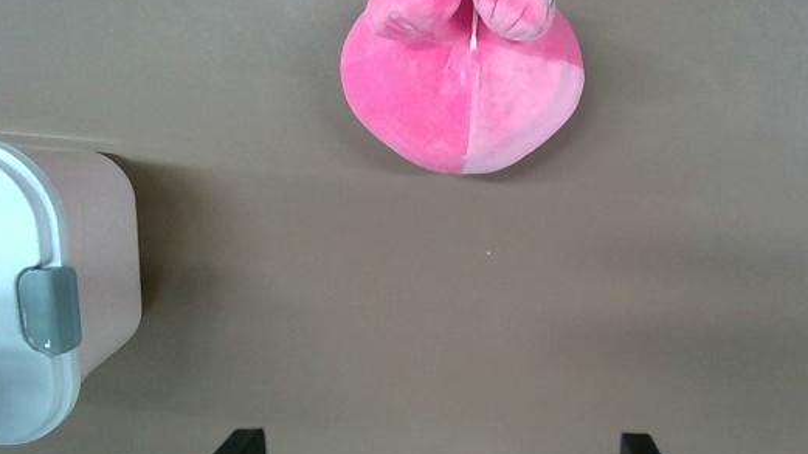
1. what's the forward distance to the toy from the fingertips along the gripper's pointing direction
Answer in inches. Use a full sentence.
Projected onto the approach axis, the distance from the fingertips to the toy comes to 9.7 in.
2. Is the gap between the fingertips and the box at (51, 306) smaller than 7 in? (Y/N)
N
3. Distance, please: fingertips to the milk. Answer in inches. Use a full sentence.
No milk in view, so I can't say.
